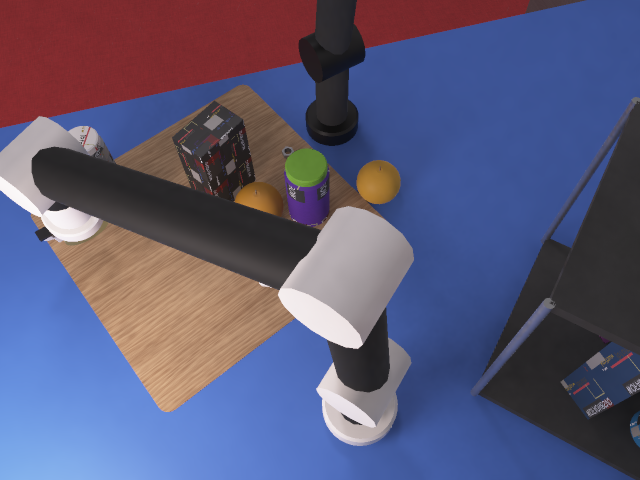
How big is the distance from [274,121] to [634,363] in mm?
709

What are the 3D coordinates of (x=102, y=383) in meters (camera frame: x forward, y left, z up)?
(0.856, 0.318, -0.210)

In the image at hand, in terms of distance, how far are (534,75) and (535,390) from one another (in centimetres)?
61.9

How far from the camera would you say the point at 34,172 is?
2.092 ft

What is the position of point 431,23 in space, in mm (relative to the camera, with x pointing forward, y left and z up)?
(2251, -429, 833)

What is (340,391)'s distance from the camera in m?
0.640

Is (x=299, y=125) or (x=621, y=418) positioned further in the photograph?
(x=299, y=125)

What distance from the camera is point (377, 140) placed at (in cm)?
105.9

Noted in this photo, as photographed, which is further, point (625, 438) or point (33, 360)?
point (33, 360)

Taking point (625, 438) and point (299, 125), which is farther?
point (299, 125)

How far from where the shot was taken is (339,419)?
0.790 meters

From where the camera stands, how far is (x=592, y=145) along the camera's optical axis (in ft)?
3.424

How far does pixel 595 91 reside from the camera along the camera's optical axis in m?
1.104

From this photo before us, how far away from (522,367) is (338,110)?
0.507 meters

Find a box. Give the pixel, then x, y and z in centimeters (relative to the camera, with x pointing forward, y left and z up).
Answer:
(216, 152), at (87.2, 15.4, 13.1)

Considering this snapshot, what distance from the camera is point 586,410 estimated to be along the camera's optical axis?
2.610 ft

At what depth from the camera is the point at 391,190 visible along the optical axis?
0.947 metres

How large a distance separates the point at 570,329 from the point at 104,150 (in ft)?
2.493
